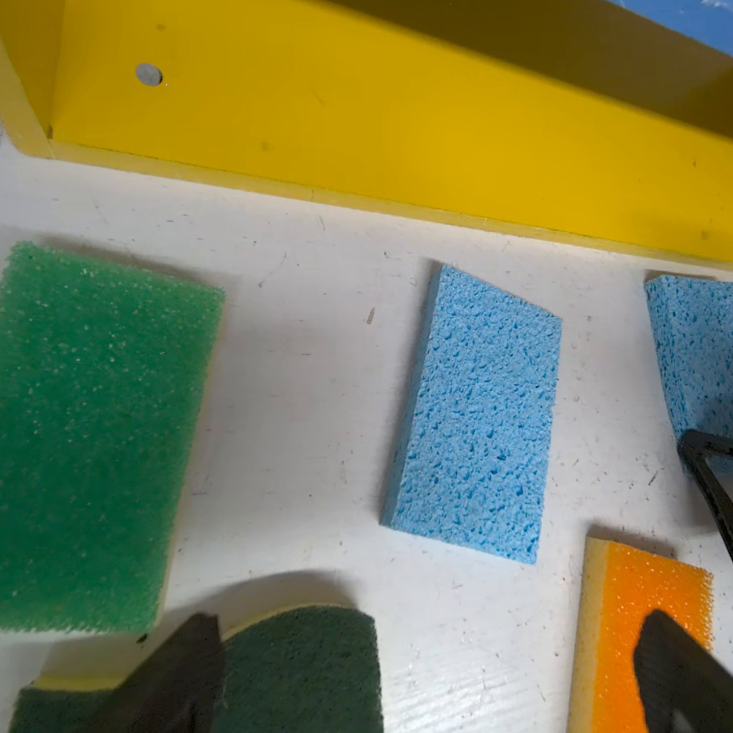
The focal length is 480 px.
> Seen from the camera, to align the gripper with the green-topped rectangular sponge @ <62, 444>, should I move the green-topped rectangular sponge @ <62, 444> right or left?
right
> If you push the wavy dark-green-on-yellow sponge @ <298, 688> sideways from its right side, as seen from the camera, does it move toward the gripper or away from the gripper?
away from the gripper
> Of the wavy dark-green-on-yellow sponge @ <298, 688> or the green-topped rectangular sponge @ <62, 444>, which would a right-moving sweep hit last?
the wavy dark-green-on-yellow sponge
